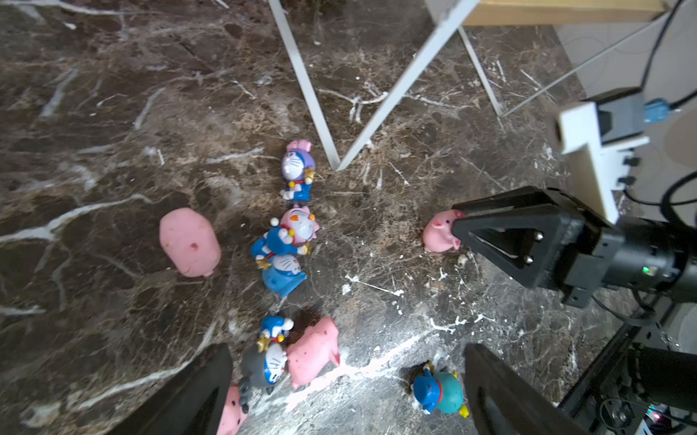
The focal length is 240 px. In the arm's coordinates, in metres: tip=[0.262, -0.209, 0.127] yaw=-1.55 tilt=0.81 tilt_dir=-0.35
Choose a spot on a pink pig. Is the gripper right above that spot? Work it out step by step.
Pink pig: pixel (316, 349)
Spot straight below the gripper: (295, 321)
Error right in the picture ~ 0.011 m
Error up in the picture ~ -0.015 m
Picture right, in the arm's axes = (cos(yaw), sin(yaw)) = (cos(-1.55), sin(-1.55)) = (0.021, -1.000)
Picture up, in the arm's axes = (-sin(yaw), cos(yaw)) = (1.000, 0.021)
Move = error right * picture right + error up * picture up = 0.011 * (0.021, -1.000) + (-0.015) * (1.000, 0.021) = (-0.015, -0.011) m
Goal = tip + move = (0.262, -0.209) + (-0.015, -0.011) = (0.247, -0.220) m
Length of the move = sqrt((-0.015)**2 + (-0.011)**2) = 0.019 m
Lined up (within 0.02 m)? 0.019 < 0.02, so yes
